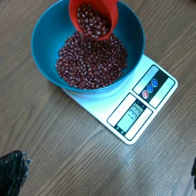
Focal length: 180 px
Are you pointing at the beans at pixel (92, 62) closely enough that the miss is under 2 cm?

no

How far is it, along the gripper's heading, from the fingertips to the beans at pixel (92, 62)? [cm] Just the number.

23

